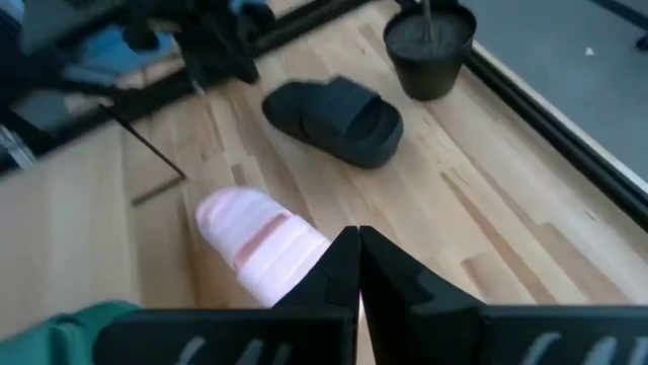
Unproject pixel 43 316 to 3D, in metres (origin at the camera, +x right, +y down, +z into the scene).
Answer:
(-0.271, 0.125, 0.307)

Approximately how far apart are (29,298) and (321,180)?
350mm

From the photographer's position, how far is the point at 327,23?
0.686m

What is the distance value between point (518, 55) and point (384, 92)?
1.535 m

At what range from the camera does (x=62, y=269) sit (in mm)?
331

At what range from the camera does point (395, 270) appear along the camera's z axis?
0.074m

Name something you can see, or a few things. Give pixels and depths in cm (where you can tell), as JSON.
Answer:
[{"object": "black slide", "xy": [339, 116], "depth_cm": 42.7}, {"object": "pink slide", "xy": [257, 238]}]

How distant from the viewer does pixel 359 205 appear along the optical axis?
456 mm

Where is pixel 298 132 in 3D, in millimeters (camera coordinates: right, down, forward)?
(-50, -78, 505)

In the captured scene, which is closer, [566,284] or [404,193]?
[566,284]

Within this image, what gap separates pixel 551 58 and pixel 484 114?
154.1cm

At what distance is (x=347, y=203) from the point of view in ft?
1.517

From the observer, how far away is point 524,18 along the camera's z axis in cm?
182.2

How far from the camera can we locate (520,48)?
1717 millimetres

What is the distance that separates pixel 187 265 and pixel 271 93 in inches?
11.61

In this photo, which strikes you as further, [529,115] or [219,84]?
[219,84]

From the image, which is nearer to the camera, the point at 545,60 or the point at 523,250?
the point at 523,250

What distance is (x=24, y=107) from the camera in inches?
24.31
